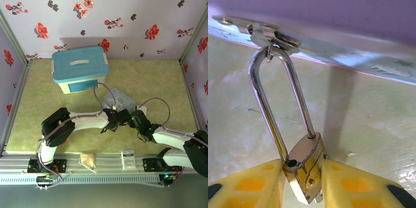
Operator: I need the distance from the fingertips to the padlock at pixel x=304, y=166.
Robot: 12 millimeters
